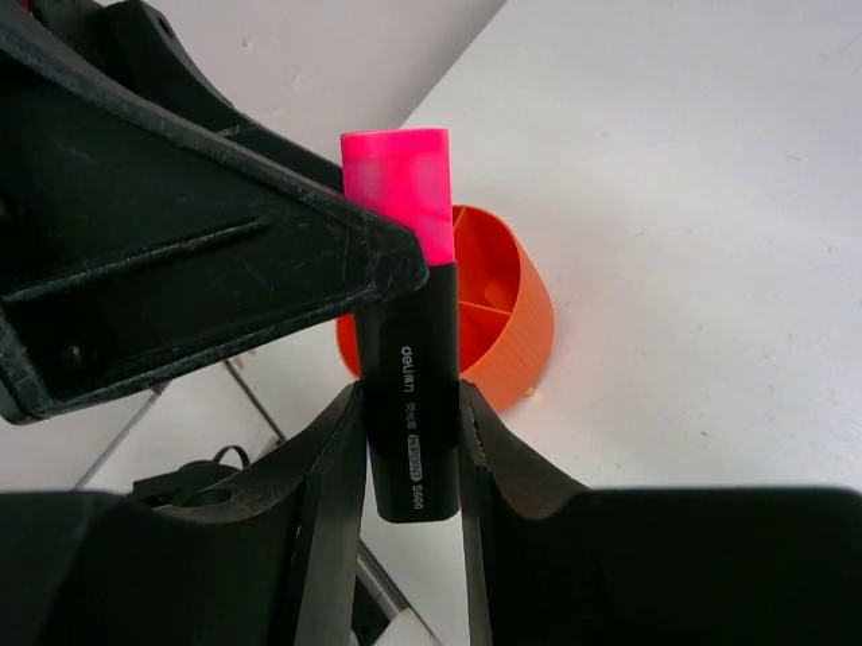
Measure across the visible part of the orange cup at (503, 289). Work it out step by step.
Real size ≈ 12.9 cm
Edge pixels: (501, 220), (509, 407)
Size in the image = √((509 − 501)² + (407 − 220)²) = 187 px
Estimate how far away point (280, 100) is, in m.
0.56
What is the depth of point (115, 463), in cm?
60.6
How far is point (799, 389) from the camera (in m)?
0.32
